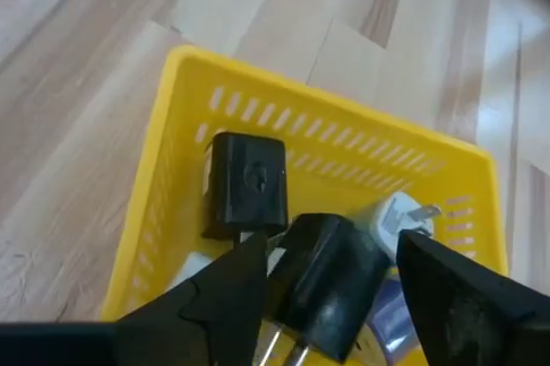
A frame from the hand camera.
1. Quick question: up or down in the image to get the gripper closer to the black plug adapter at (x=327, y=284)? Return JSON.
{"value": "down"}
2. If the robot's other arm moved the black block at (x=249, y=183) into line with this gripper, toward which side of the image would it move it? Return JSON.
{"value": "right"}
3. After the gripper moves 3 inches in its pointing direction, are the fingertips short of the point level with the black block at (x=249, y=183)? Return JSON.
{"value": false}
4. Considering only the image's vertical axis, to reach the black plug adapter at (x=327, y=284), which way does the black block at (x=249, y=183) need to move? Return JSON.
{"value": "down"}
